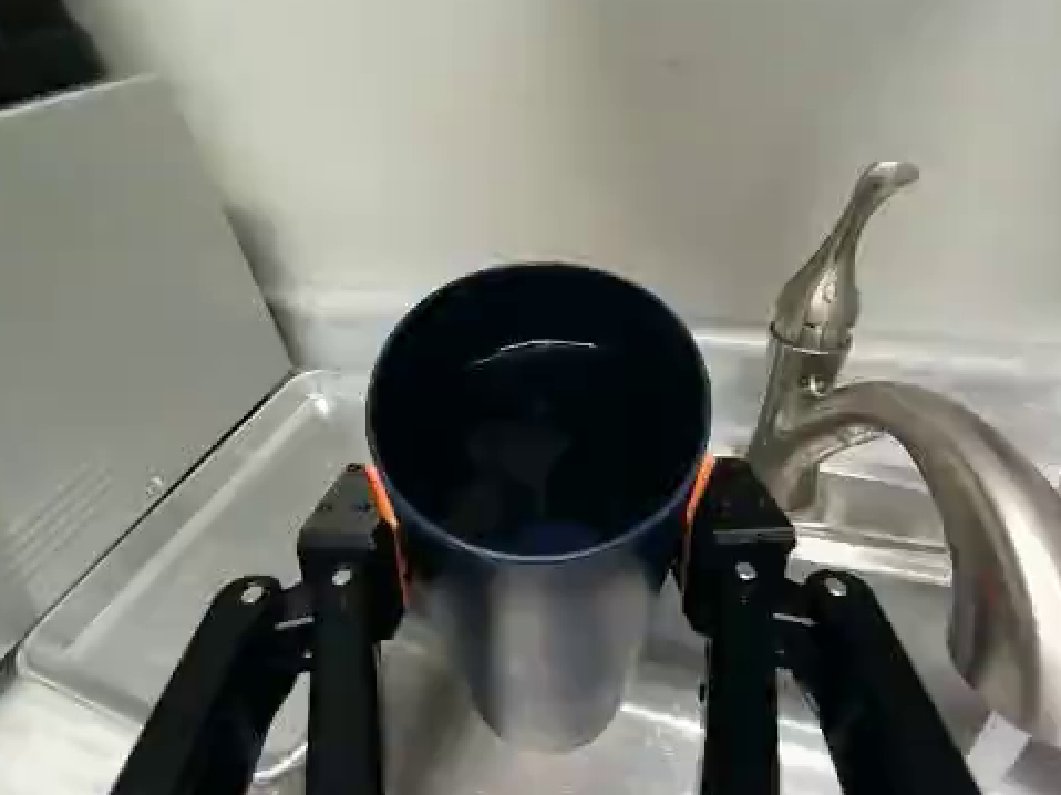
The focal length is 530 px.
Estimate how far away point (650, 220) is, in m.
0.43
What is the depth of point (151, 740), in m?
0.09
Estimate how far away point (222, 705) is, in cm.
9.8
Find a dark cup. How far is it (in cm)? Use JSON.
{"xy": [554, 645], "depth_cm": 11.2}
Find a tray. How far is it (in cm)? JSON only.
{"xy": [209, 554], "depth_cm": 42.6}
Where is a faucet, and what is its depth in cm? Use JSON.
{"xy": [982, 541], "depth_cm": 17.4}
